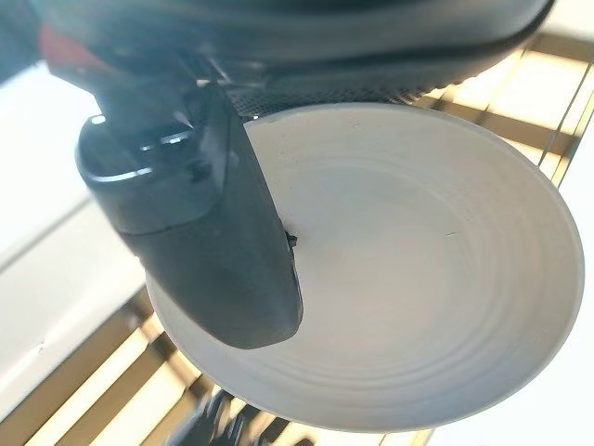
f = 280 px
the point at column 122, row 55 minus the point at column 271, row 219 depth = -2 cm
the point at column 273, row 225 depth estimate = 6 cm
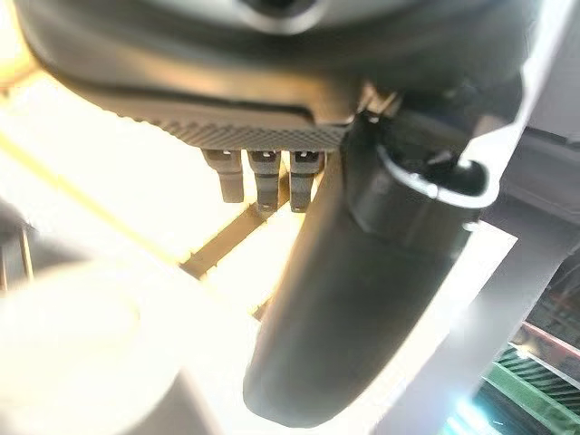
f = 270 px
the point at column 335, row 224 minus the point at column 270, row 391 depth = -3 cm
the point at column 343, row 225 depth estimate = 6 cm
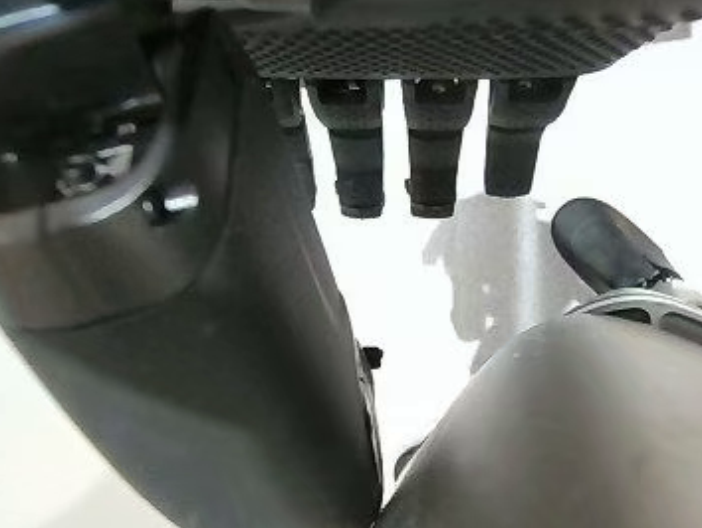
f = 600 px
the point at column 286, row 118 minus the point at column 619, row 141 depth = -48 cm
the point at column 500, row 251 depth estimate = 63 cm
